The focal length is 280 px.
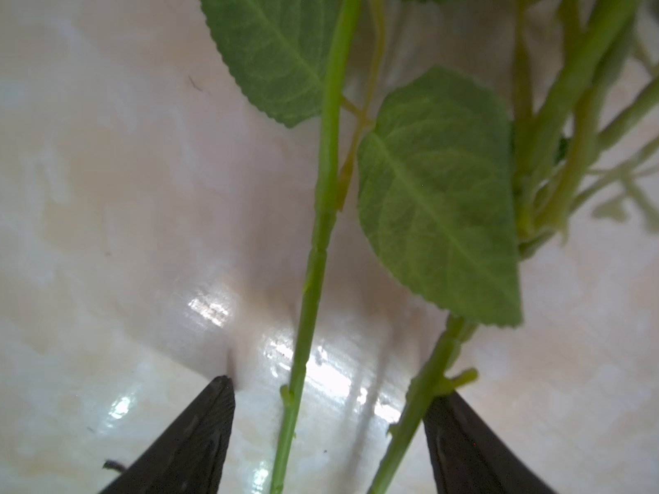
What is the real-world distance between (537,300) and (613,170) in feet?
0.14

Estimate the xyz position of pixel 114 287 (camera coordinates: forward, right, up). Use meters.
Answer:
(0.088, -0.069, -0.012)

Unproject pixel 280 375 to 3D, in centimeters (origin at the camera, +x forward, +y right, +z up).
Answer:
(10.0, -1.8, -4.3)

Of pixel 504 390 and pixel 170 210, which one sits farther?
pixel 504 390

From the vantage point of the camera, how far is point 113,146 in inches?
3.00

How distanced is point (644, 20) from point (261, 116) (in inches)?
4.15

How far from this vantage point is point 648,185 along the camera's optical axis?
86 mm

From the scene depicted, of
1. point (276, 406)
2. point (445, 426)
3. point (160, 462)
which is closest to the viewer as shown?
point (160, 462)

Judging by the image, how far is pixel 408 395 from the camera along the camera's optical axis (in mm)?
105

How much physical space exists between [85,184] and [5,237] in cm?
3.1

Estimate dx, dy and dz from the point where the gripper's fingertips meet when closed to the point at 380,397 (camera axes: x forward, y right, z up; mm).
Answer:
(8, 20, -5)

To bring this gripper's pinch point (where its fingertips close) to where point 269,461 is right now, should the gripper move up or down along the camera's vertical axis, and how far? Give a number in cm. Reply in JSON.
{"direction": "down", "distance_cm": 3.2}

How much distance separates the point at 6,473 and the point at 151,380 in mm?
73

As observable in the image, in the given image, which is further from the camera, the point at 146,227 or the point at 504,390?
the point at 504,390

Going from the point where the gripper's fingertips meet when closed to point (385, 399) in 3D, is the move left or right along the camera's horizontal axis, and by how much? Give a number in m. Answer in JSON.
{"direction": "right", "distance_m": 0.022}

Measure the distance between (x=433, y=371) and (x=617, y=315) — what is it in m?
0.07

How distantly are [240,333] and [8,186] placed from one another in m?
0.08

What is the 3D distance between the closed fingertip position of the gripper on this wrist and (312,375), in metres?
0.007

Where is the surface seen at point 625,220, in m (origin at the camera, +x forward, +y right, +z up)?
(0.089, 0.094, 0.008)

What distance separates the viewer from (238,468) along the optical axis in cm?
11.2

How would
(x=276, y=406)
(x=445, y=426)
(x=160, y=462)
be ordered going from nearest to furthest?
(x=160, y=462) → (x=445, y=426) → (x=276, y=406)

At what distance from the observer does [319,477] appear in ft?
0.38

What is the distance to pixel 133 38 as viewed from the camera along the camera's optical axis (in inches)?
2.72

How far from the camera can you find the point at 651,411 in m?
0.11

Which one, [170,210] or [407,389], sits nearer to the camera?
[170,210]

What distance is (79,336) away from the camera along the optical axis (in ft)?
0.30

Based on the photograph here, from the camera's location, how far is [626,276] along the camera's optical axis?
0.10 metres
